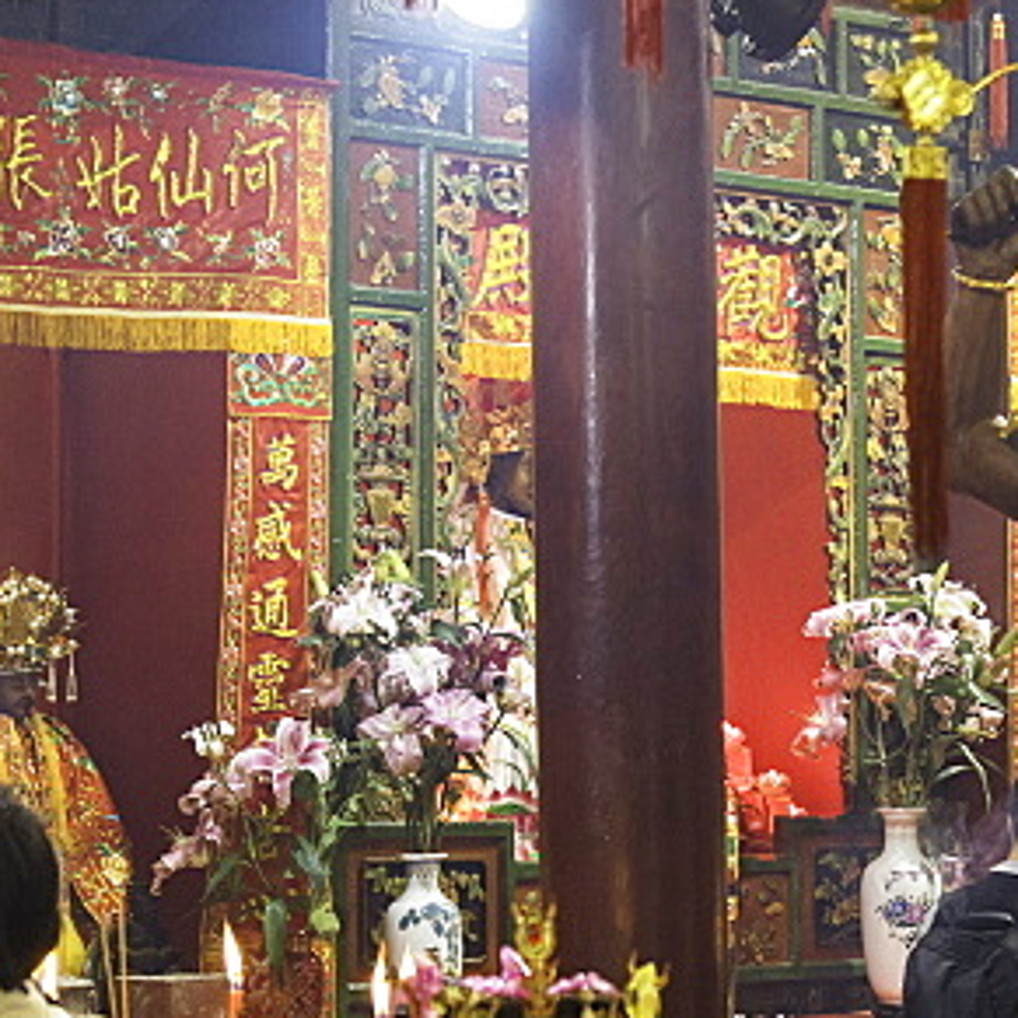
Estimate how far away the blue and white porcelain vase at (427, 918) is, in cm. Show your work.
Opposite edges: (409, 852), (409, 981)
True size ≈ 19.9 cm
Size in pixels = 981 − 852 = 129 px
Focal length ≈ 3890 px
Distance from the camera = focal length × true size ÷ size in pixels = 3890 × 19.9 ÷ 129 = 600.1 cm
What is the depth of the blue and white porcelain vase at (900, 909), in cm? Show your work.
Opposite edges: (923, 810), (873, 1000)
True size ≈ 37.8 cm
Size in pixels = √((923 − 873)² + (1000 − 810)²) = 196 px
Distance from the camera = focal length × true size ÷ size in pixels = 3890 × 37.8 ÷ 196 = 750.2 cm
